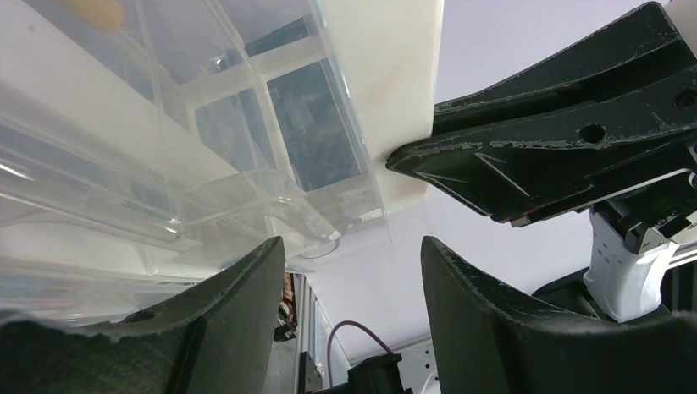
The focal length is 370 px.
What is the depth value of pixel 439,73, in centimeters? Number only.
63.8

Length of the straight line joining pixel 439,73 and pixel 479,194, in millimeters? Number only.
514

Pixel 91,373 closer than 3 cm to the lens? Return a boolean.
false

